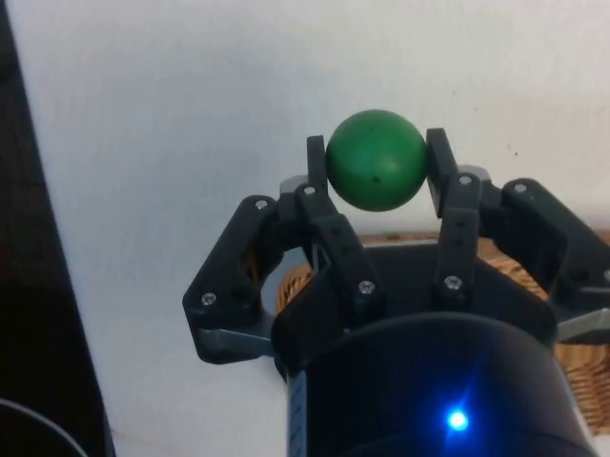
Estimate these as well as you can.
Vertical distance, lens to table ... 37cm
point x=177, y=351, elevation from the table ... 0cm
